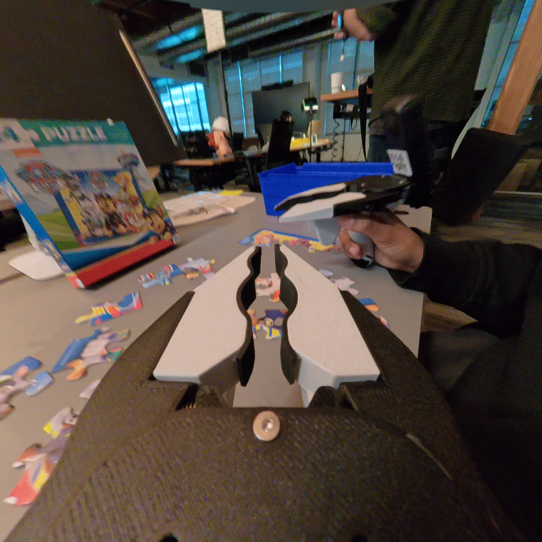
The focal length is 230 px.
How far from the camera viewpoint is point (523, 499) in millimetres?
129

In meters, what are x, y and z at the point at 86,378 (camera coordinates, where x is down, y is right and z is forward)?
(0.099, -0.170, 0.210)

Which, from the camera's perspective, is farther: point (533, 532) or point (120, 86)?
point (120, 86)

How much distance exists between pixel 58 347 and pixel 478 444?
38.8 centimetres

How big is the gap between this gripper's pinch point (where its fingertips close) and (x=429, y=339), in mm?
290

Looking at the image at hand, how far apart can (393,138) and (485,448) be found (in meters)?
0.292

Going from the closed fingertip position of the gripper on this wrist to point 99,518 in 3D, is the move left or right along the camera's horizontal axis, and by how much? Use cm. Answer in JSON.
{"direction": "left", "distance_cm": 2.9}

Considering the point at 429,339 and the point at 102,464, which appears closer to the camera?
the point at 102,464

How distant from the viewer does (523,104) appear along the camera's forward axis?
1.827 meters

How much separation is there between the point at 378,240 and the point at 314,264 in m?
0.107

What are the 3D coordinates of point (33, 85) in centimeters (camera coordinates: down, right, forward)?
(-28.4, -36.2, 34.7)

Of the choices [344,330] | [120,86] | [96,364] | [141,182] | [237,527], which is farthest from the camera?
[120,86]

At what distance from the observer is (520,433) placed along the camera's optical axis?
15.0cm

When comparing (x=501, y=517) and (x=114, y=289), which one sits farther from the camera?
(x=114, y=289)

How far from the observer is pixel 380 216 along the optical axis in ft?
0.929

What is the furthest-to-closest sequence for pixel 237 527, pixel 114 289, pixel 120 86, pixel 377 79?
1. pixel 377 79
2. pixel 120 86
3. pixel 114 289
4. pixel 237 527

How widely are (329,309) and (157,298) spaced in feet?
0.940

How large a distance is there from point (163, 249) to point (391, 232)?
39.8cm

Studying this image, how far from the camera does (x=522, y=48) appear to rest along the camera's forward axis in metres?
1.723

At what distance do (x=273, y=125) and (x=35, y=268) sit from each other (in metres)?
2.295

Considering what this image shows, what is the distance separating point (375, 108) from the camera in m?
0.947

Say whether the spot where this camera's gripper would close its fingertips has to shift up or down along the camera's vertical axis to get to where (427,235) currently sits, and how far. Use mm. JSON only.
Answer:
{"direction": "up", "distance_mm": 30}

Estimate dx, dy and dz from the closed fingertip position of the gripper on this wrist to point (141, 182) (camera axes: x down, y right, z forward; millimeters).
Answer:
(-140, -227, 245)

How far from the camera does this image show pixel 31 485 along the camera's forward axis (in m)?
0.144

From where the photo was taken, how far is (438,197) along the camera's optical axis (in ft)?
7.539

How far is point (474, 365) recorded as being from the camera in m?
0.231

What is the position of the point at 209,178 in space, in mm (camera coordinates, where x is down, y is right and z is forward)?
(-1131, -748, 2782)
